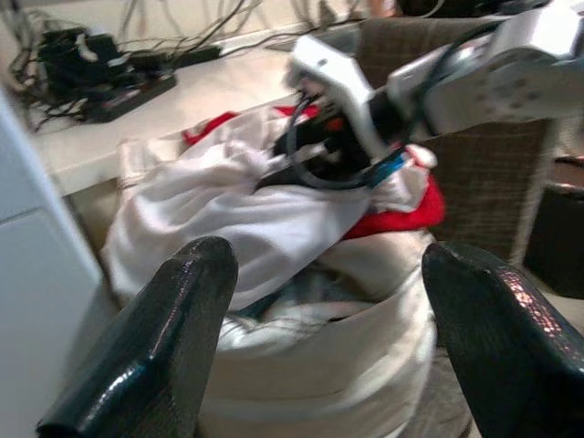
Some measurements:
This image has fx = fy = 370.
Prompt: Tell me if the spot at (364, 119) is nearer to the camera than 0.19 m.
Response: No

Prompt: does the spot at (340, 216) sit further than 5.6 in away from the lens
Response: Yes

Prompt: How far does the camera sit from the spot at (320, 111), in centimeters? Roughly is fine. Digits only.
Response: 30

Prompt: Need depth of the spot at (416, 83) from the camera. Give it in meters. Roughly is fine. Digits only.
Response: 0.26

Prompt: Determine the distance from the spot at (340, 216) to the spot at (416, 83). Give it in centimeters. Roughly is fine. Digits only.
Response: 11

